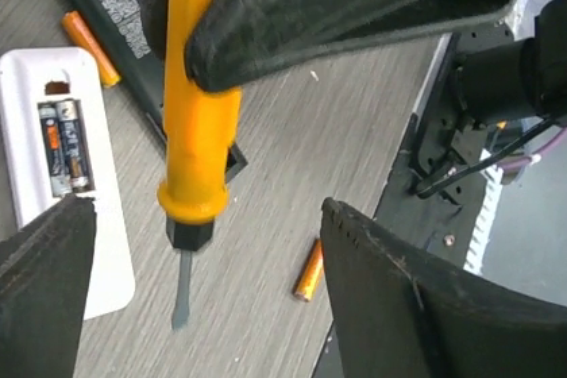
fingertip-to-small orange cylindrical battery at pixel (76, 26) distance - 16.3 cm
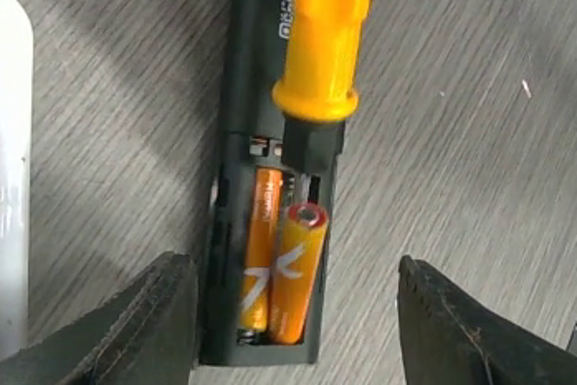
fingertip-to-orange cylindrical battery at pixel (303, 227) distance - 1.4 cm
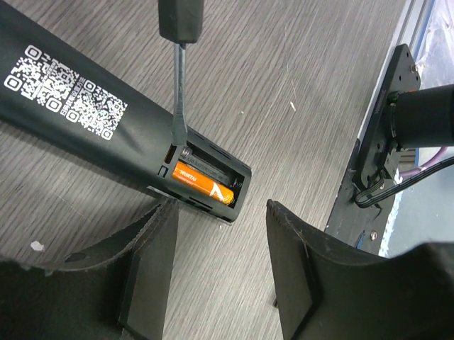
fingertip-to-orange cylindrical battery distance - 2.6 cm
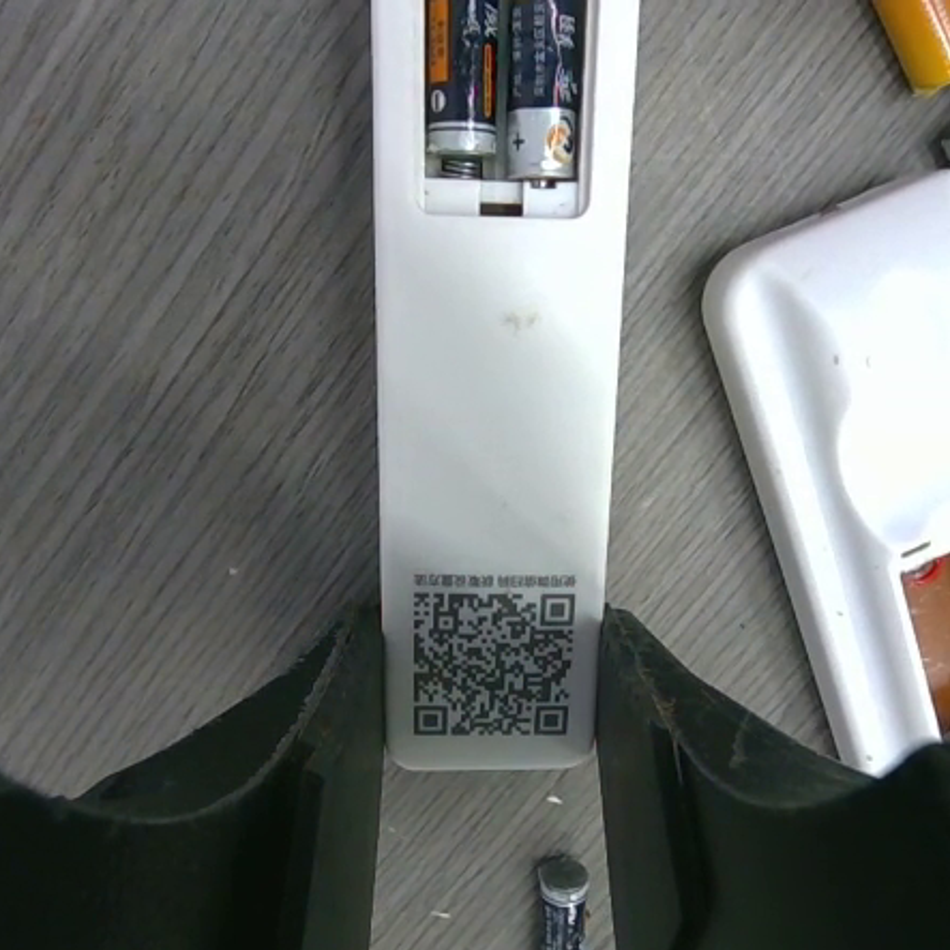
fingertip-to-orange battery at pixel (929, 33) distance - 11.8 cm
